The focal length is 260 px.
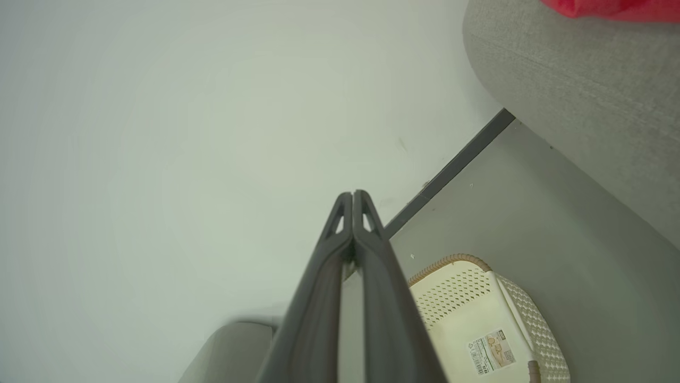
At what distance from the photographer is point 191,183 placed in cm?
63.7

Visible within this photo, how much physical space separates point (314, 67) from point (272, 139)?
0.585 feet

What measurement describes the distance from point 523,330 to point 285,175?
53.2cm

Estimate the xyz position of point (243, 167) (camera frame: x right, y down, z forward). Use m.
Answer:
(-0.224, -0.055, 0.619)

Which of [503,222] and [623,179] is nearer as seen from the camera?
[623,179]

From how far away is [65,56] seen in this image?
0.414 metres

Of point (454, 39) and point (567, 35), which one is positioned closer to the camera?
point (567, 35)

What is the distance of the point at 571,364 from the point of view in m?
0.342

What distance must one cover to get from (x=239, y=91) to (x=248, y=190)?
0.261 m

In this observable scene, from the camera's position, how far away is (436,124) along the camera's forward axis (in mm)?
589

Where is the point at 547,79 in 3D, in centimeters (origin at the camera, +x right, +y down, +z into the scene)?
(16.3, -8.6, 19.8)

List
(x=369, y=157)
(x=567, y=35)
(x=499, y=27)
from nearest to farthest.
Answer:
(x=567, y=35)
(x=499, y=27)
(x=369, y=157)

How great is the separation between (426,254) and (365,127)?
1.095 ft

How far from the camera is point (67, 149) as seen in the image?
1.747 feet

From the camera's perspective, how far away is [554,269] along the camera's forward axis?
402 millimetres

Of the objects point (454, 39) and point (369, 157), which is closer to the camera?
point (454, 39)

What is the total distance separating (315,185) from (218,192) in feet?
0.812

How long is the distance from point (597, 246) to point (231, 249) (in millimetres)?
866

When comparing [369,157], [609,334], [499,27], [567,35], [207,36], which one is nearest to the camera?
[567,35]

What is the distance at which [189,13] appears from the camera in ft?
1.305

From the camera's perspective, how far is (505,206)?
1.663ft

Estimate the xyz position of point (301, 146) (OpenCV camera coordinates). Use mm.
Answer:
(-83, -100, 594)

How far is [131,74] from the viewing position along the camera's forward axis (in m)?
0.450
